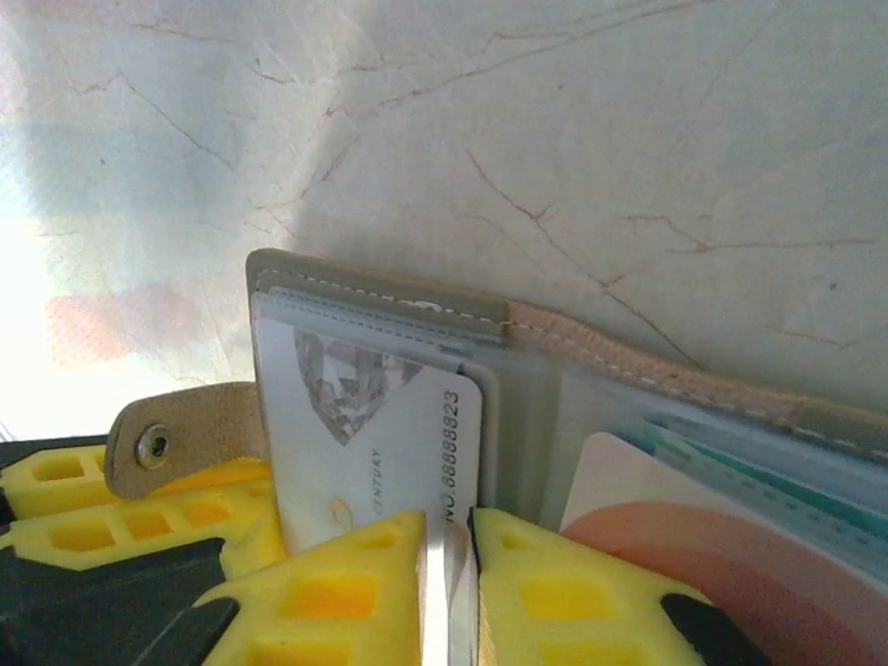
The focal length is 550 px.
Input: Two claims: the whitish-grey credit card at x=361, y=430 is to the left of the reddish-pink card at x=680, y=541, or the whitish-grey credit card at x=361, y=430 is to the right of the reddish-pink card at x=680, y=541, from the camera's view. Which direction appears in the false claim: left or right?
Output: Right.
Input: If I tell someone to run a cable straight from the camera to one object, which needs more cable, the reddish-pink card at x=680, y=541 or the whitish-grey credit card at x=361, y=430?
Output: The whitish-grey credit card.
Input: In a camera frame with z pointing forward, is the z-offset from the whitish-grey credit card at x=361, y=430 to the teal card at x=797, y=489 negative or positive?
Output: Negative.
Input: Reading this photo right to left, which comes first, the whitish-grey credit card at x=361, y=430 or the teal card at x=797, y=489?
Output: The teal card.
